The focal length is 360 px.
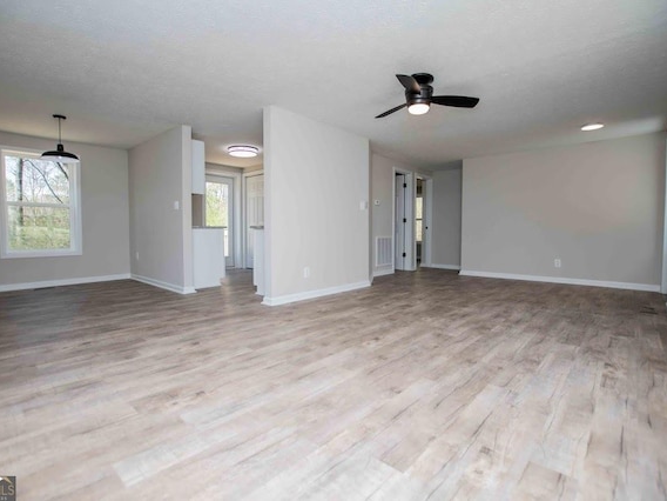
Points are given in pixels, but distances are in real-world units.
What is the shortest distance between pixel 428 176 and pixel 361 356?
659 centimetres

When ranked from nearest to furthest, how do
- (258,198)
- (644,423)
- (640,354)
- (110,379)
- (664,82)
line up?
(644,423) < (110,379) < (640,354) < (664,82) < (258,198)

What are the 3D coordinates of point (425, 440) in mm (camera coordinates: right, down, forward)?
(391, 811, 1548)

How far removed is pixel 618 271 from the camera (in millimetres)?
5650

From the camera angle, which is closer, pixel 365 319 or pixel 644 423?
pixel 644 423

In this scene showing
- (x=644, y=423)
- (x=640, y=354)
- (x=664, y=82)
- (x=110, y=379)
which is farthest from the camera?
(x=664, y=82)

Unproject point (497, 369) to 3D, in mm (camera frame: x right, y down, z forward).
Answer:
(1046, 765, 2345)

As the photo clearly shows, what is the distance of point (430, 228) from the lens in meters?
8.49

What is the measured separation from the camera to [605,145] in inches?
223

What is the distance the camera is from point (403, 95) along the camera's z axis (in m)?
3.71

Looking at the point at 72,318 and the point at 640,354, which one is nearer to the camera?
the point at 640,354

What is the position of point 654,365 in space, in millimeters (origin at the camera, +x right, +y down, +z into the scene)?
(2113, 756, 2461)

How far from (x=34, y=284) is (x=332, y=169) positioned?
4.88m

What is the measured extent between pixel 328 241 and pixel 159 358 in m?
2.89

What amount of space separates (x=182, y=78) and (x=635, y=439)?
3959mm

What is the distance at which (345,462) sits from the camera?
139 cm

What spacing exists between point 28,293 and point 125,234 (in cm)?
176

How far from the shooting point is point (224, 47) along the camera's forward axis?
8.87ft

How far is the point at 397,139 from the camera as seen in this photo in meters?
5.58

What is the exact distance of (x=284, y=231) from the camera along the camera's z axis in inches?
170

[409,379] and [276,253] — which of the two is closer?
[409,379]

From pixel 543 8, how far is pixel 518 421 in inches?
95.8

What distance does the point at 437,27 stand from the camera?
2478 millimetres
